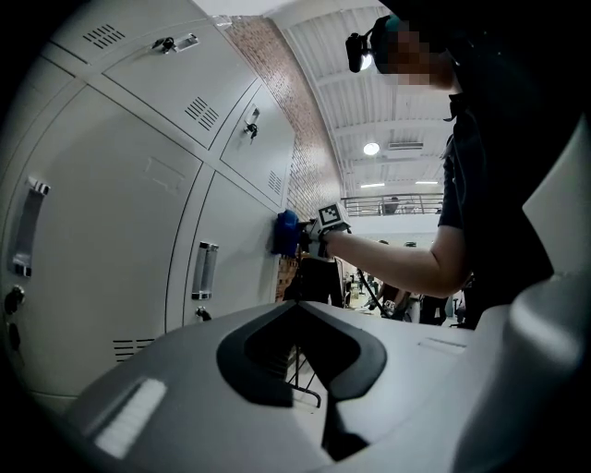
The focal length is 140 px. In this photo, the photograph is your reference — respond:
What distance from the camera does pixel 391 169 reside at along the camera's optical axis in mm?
4136

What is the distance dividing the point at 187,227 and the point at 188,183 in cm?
7.8

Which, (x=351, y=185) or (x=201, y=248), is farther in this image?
(x=351, y=185)

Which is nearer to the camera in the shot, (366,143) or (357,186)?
(366,143)

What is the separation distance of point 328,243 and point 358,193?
564.2 cm

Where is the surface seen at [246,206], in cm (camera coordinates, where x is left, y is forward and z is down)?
(12.4, 33.3, -7.1)

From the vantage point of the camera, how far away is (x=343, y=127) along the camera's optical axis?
348.0 cm

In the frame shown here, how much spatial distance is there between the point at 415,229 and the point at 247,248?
16.507 feet

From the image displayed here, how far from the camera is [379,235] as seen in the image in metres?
4.114

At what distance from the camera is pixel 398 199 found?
4.126 metres

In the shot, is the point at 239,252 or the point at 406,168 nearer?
the point at 239,252

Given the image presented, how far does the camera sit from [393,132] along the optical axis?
318.6 cm

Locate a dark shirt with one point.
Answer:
[485, 166]

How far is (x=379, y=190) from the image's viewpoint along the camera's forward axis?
15.368 ft

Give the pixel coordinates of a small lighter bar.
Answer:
[128,418]

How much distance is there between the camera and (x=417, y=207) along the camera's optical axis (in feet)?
12.602

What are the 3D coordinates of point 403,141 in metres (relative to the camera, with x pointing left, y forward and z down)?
(-3.441, 3.312, -2.989)

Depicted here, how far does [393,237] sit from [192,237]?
508.7cm

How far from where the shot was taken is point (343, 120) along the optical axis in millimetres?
3289
